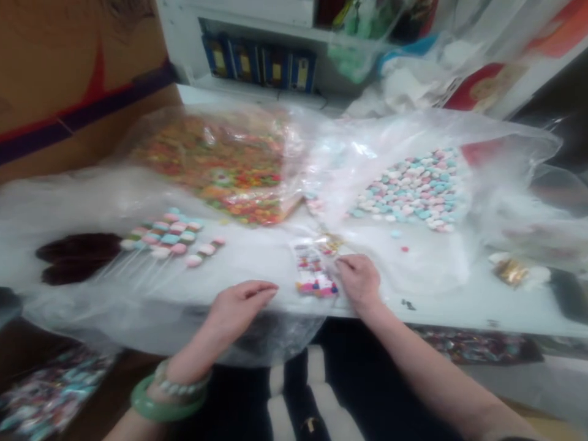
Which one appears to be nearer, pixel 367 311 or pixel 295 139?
pixel 367 311

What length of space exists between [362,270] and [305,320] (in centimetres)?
15.2

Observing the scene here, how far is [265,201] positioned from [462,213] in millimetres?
561

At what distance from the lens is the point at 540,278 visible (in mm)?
435

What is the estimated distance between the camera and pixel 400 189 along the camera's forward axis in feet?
1.887

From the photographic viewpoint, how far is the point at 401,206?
558mm

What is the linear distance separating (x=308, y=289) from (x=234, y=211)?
28.9 centimetres

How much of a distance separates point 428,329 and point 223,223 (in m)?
0.728

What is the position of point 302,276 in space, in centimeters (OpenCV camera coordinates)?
(1.9, 15.7, 40.6)

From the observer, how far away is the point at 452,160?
1.812ft

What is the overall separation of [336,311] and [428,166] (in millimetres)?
594

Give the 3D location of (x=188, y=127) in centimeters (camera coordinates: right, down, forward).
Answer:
(-29.9, -35.4, 60.3)

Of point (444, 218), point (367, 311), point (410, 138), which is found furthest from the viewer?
point (444, 218)

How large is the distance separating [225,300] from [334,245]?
27.7 centimetres

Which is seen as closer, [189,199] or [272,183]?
[189,199]

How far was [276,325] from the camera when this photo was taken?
331 mm

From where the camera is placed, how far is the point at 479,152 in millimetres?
510

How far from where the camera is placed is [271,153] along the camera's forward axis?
62.3 cm

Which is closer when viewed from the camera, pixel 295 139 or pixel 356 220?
pixel 356 220

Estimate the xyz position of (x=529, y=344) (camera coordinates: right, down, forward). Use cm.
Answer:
(77.4, 54.1, 54.7)

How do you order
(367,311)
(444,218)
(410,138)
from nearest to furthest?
(367,311) < (410,138) < (444,218)

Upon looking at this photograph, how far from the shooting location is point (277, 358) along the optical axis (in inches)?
11.59

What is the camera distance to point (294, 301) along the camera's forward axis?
371 millimetres
